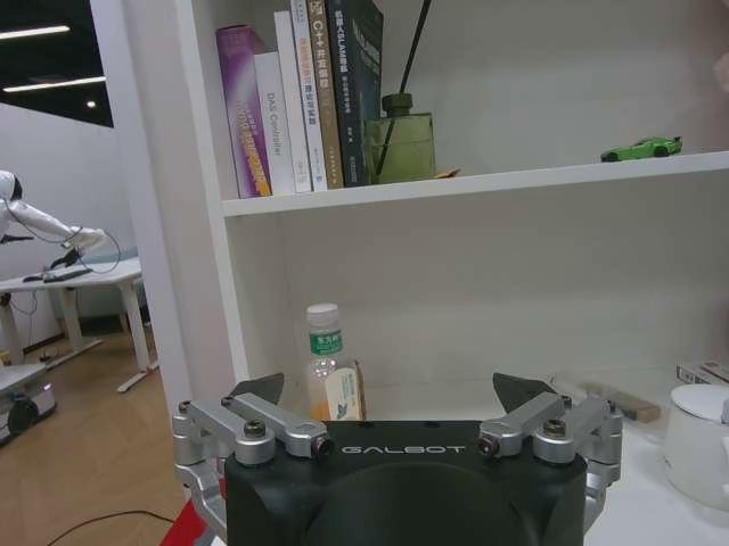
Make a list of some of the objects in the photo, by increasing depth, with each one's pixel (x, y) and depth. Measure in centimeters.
1. white desk: [643, 509]; 44.2 cm
2. white mug: [696, 445]; 44.4 cm
3. green toy car: [649, 147]; 51.0 cm
4. white book: [300, 21]; 51.8 cm
5. brown book: [319, 35]; 51.9 cm
6. white book: [284, 33]; 52.0 cm
7. purple book: [237, 46]; 53.3 cm
8. white book: [269, 79]; 53.7 cm
9. plastic bottle: [333, 379]; 55.1 cm
10. black book: [355, 26]; 55.4 cm
11. green glass bottle: [400, 145]; 59.9 cm
12. small white box: [709, 373]; 67.5 cm
13. white desk: [124, 275]; 289.6 cm

